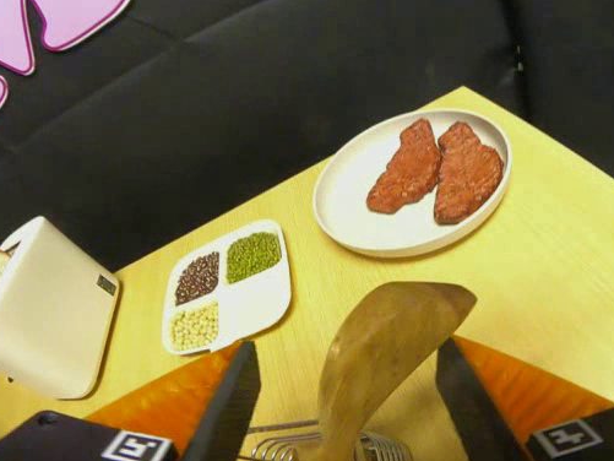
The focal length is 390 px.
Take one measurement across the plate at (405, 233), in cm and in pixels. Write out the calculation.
Real size ≈ 19.3 cm
Opposite edges: (317, 216), (510, 151)
Size in pixels = sqrt((510 - 317)^2 + (216 - 151)^2) = 204 px
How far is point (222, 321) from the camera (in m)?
0.326
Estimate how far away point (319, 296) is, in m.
0.319
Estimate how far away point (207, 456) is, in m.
0.070
